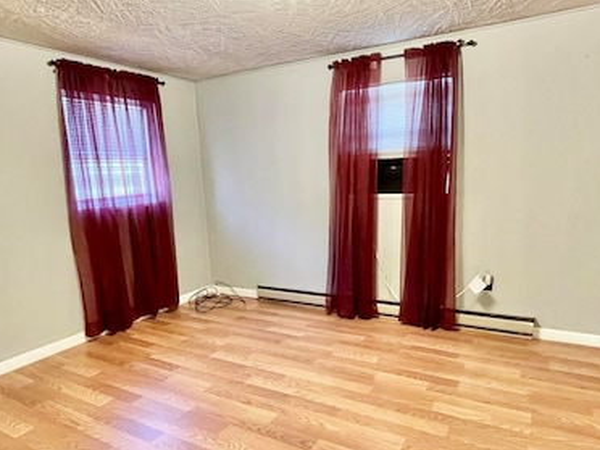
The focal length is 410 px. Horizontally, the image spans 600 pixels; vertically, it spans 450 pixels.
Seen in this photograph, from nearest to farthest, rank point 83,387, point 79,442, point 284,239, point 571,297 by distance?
point 79,442, point 83,387, point 571,297, point 284,239

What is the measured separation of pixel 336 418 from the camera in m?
2.10

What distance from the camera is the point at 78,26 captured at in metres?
2.70

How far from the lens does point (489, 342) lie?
3.00 metres

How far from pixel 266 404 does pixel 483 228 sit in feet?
6.78

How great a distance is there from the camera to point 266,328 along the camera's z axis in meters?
3.46

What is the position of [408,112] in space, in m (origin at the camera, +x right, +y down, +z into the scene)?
(0.82, -0.84, 3.33)

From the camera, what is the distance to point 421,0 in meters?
2.61

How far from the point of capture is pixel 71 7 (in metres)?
2.41

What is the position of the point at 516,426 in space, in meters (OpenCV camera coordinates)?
(1.08, 1.01, 2.01)

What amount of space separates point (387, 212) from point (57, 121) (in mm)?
2641

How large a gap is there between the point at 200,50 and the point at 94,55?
32.9 inches

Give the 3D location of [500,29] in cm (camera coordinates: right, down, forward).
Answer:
(136, -130, 306)

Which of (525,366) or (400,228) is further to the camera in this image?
(400,228)

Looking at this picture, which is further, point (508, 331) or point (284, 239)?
point (284, 239)

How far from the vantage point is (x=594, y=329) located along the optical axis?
2.91 metres

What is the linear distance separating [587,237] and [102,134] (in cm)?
364

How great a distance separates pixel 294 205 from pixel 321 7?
5.81 feet

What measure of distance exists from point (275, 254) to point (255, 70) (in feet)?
5.68

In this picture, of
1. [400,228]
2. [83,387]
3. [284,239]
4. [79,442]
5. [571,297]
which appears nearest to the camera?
[79,442]

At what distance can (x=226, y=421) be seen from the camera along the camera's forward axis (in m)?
2.09

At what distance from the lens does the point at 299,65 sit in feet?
12.5

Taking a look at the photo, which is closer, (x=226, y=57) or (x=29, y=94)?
(x=29, y=94)
